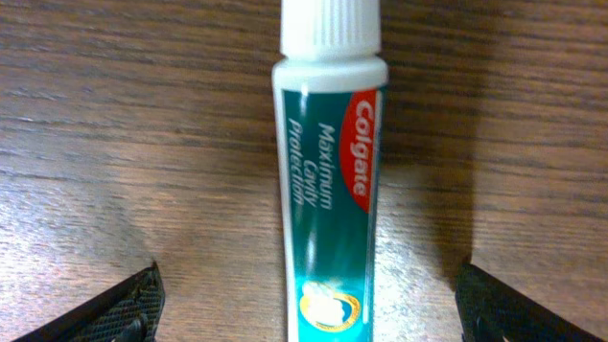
Prompt: Find the depth of the point at (x=453, y=123). Answer in inches. Roughly is fine.
Response: 3

Prompt: Report the depth value at the point at (x=594, y=278). Answer in inches. Roughly is fine.
Response: 4

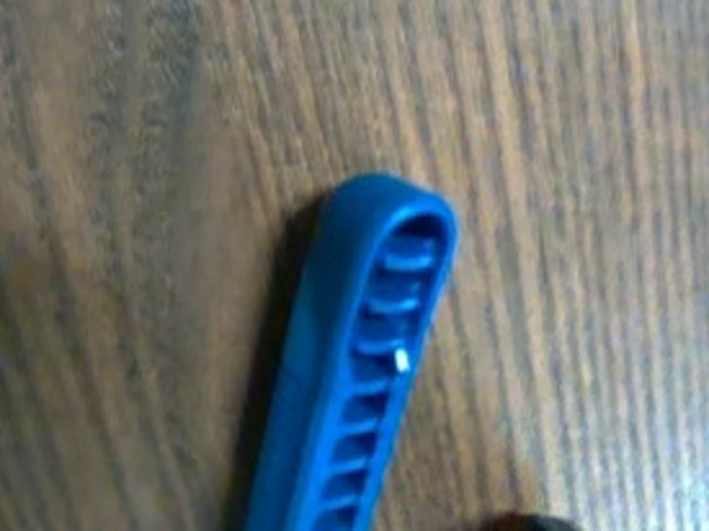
Prompt: Find the depth of the point at (x=135, y=315). Answer in inches. Roughly is fine.
Response: 3

Prompt: Report the depth value at the point at (x=114, y=14). Answer in inches. Roughly is fine.
Response: 3

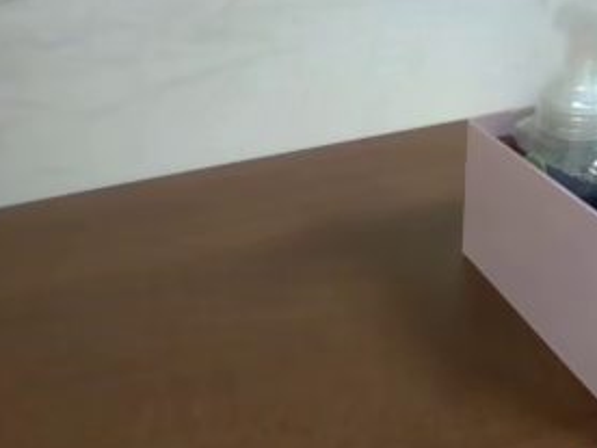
Prompt: Find the depth of the point at (x=332, y=301). Answer in inches. Roughly is fine.
Response: 17

Prompt: Report the depth value at the point at (x=362, y=189). Answer in inches. Roughly is fine.
Response: 22

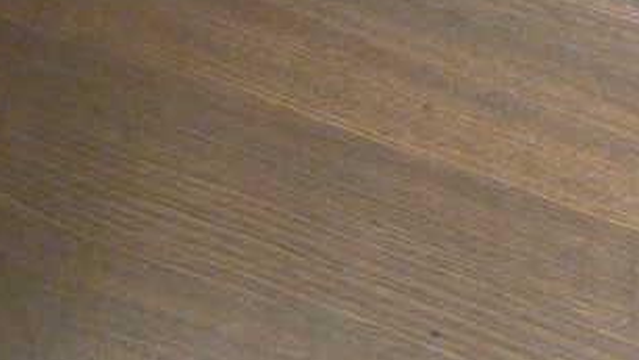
Prompt: Find the depth of the point at (x=533, y=263). Answer in inches. Roughly is fine.
Response: 14

Prompt: Report the depth value at the point at (x=563, y=1). Answer in inches. Roughly is fine.
Response: 15

